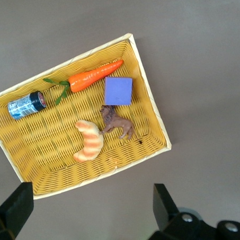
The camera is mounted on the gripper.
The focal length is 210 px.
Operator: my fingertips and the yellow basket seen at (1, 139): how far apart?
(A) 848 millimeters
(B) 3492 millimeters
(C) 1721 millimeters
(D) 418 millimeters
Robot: (D)
